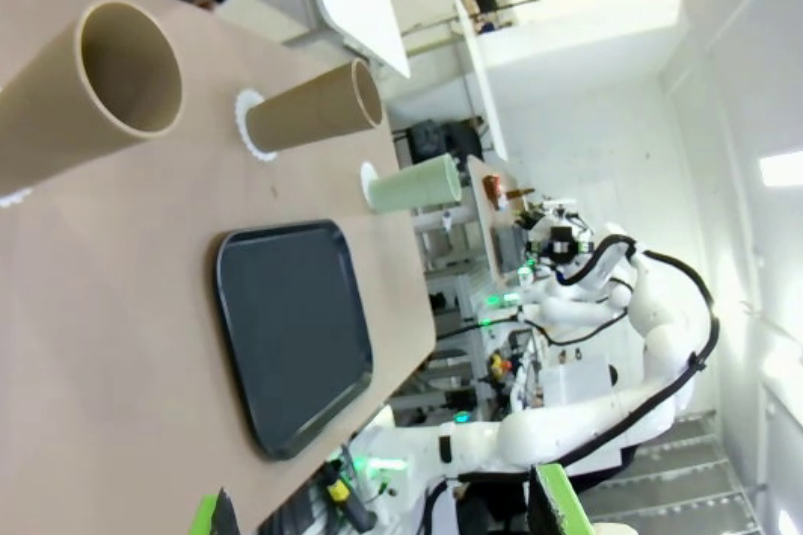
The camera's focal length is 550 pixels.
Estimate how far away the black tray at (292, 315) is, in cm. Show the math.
Physical span ≈ 26.1 cm
Edge pixels: (272, 228), (319, 431)
Span in pixels = √((319 - 272)² + (431 - 228)²) = 208 px
Depth = focal length · physical span / span in pixels = 550 · 26.1 / 208 = 69.0 cm
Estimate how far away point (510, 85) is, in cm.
407.9
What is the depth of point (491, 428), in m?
1.061
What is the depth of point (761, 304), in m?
3.156
